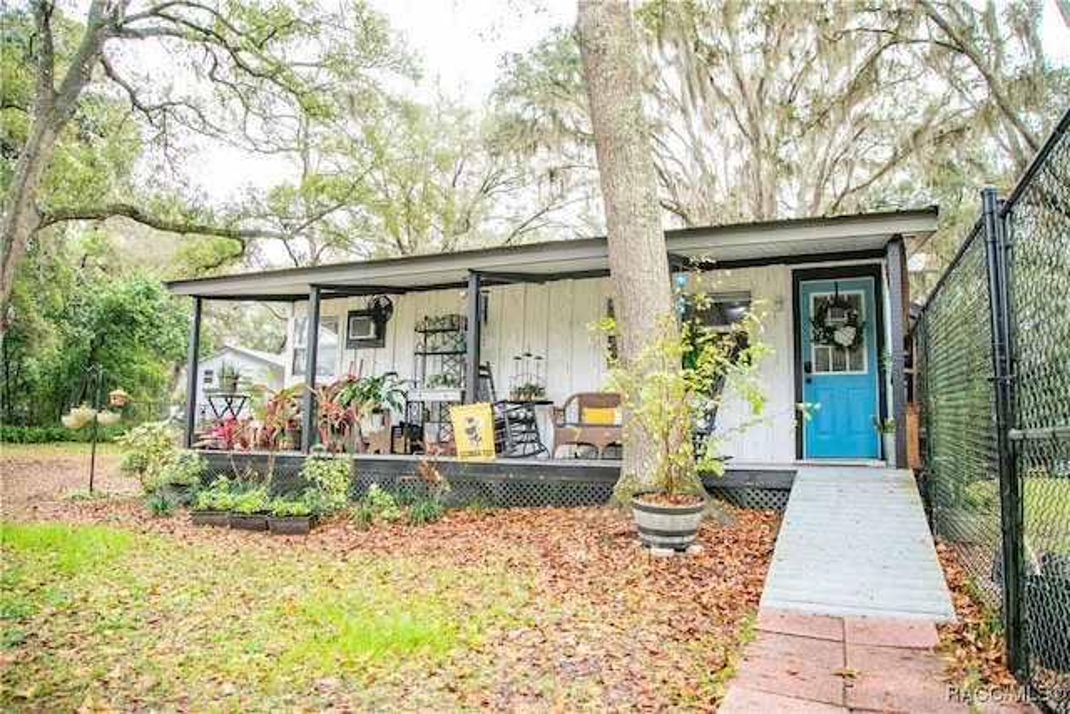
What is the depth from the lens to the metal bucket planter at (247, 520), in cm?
590.2
